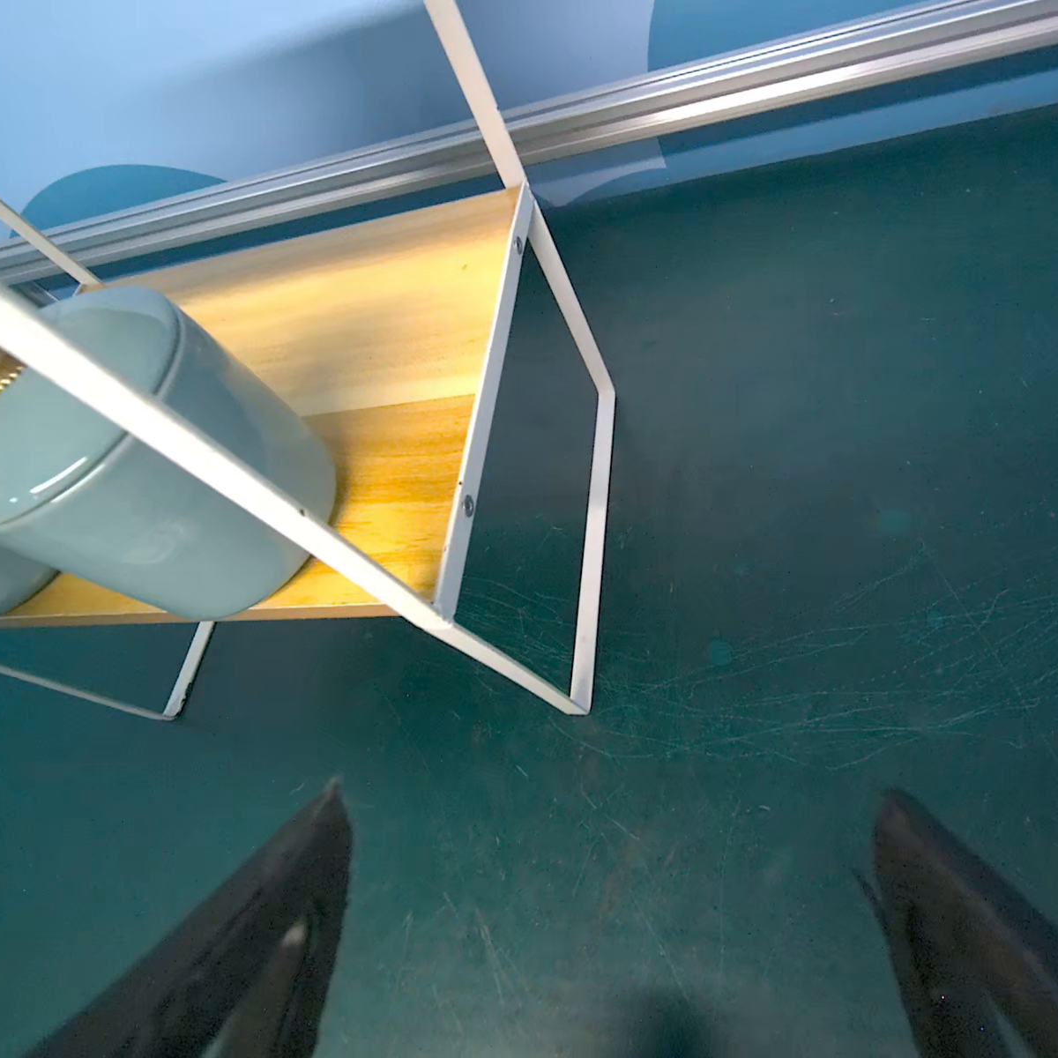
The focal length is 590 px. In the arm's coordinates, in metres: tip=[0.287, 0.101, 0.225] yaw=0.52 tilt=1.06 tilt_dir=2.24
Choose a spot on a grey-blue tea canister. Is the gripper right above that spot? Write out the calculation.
Grey-blue tea canister: pixel (38, 475)
Spot straight below the gripper: (724, 895)
Gap right in the image ~ -0.144 m
Gap up in the image ~ 0.078 m
Image right, in the arm's axes = (cos(yaw), sin(yaw)) = (cos(0.52), sin(0.52)) = (0.868, 0.497)
Image up, in the arm's axes = (-sin(yaw), cos(yaw)) = (-0.497, 0.868)
Move = gap right * image right + gap up * image up = -0.144 * (0.868, 0.497) + 0.078 * (-0.497, 0.868) = (-0.164, -0.004) m
Target = tip + move = (0.287, 0.101) + (-0.164, -0.004) = (0.123, 0.097) m
Length of the move = sqrt((-0.164)**2 + (-0.004)**2) = 0.164 m
Lined up (within 0.02 m)? 0.164 >= 0.02, so no
